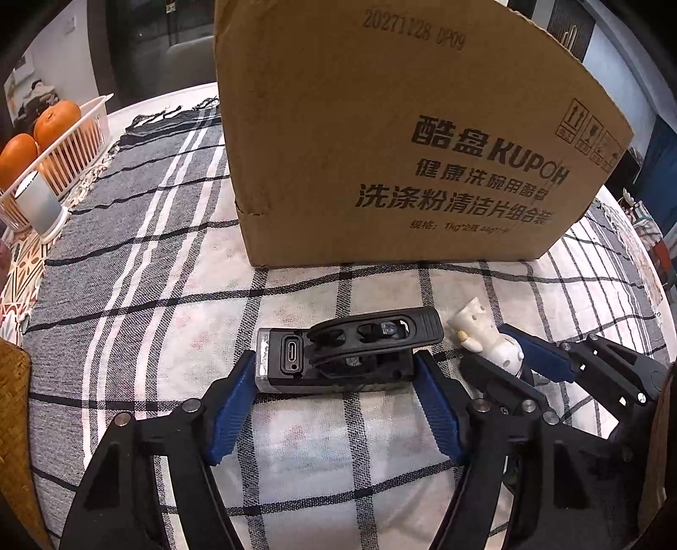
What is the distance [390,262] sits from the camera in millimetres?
159

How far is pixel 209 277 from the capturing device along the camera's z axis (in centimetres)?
14.0

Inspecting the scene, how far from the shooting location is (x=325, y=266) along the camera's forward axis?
15.0 centimetres

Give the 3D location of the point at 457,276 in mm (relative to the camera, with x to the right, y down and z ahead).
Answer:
(81, -7, 160)

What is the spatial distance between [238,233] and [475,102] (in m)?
0.15

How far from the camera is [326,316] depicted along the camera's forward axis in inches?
5.40

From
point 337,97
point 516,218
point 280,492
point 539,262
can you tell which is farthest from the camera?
point 539,262

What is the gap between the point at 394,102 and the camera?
2.65 inches

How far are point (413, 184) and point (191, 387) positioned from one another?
140mm

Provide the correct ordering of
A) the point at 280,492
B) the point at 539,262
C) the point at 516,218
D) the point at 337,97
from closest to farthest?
the point at 337,97, the point at 280,492, the point at 516,218, the point at 539,262

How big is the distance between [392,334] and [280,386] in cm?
5.1

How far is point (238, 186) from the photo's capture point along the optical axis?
9.2 cm

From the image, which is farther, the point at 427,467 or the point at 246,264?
the point at 246,264

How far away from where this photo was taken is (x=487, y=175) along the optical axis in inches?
3.79

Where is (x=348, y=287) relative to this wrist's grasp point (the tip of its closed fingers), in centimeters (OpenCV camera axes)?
(0.7, -3.5, 1.6)

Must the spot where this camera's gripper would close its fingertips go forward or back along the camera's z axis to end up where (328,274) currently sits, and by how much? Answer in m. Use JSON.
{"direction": "forward", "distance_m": 0.019}

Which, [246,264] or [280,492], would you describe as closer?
[280,492]

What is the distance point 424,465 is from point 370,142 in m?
0.14

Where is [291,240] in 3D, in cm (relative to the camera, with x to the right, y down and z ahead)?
(-2.2, -2.3, 12.5)

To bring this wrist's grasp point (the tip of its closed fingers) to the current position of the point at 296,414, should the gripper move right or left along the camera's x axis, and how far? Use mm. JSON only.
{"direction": "left", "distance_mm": 18}

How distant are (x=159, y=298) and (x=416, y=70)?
0.17m

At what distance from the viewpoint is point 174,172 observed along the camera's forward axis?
18.8 centimetres

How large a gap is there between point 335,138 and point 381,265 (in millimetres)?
91

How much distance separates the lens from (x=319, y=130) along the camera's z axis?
7.5 centimetres

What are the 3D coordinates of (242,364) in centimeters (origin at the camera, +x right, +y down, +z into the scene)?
(-3.9, 3.2, 10.0)

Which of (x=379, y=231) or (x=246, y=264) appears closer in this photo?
(x=379, y=231)

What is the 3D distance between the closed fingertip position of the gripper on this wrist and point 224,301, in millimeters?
67
